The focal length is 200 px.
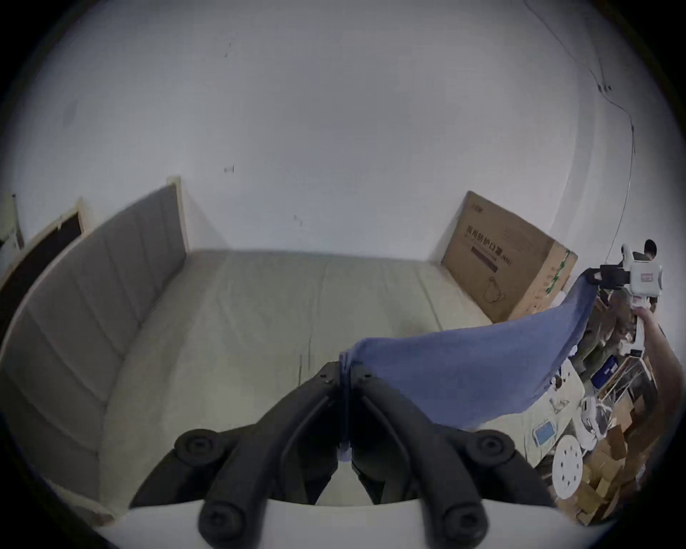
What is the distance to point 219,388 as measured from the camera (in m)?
0.395

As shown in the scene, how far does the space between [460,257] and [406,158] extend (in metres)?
0.644

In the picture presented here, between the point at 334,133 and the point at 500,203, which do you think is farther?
the point at 500,203

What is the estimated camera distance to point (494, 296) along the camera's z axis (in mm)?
821

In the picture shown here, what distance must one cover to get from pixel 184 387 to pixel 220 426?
144 mm

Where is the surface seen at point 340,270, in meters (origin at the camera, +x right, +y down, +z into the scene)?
(-0.014, -0.026, 0.932)

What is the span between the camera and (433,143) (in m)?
0.787

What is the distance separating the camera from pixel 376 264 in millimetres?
1031

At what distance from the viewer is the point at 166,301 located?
0.563 meters

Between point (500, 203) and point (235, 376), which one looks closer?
point (235, 376)

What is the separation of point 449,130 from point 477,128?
7.91 inches

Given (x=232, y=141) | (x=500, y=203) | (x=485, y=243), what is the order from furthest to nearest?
(x=500, y=203) > (x=485, y=243) > (x=232, y=141)

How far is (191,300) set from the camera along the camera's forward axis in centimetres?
60.4

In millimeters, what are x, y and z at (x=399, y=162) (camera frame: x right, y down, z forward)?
(262, -530, 832)

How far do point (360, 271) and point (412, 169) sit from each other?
562 mm

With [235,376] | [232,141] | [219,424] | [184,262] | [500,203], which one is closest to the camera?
[219,424]

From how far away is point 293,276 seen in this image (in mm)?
826

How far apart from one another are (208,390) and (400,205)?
1069 mm

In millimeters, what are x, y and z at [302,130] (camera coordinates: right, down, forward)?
(-168, -597, 687)

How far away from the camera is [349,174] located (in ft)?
2.746

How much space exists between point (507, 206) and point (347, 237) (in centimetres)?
115.0

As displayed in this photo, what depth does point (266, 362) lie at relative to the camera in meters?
0.492

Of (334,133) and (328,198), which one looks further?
(328,198)
